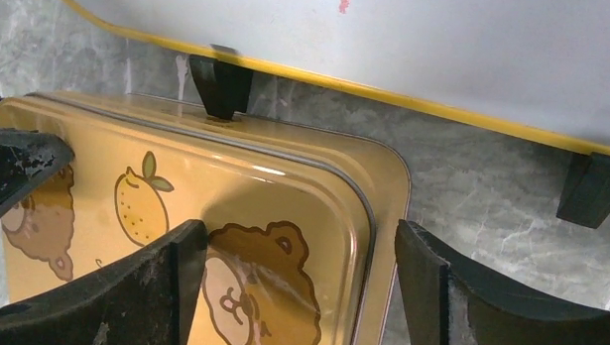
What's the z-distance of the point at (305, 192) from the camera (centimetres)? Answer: Estimated at 12.9cm.
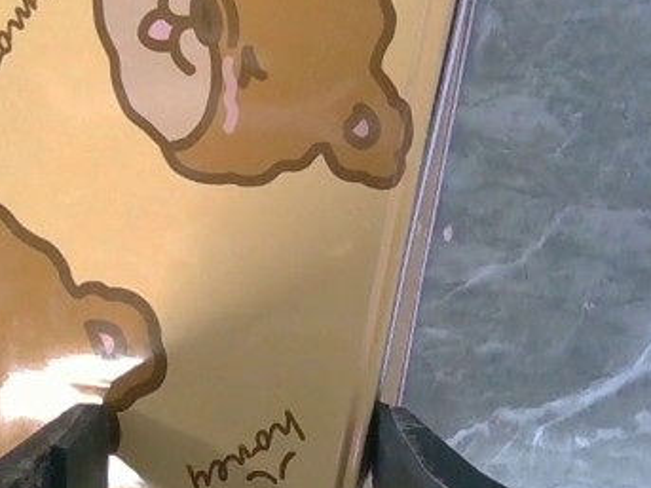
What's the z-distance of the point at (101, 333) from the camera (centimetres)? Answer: Estimated at 14.4cm.
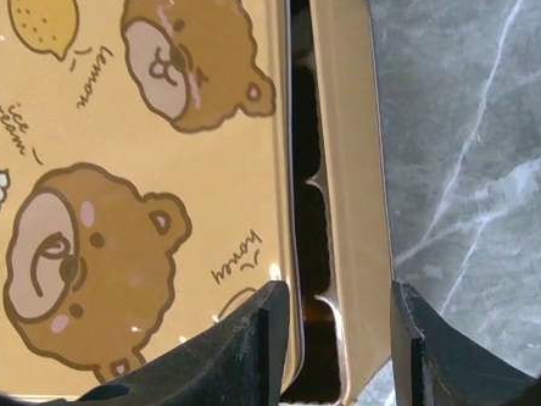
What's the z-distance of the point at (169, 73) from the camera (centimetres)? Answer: Estimated at 19.7cm.
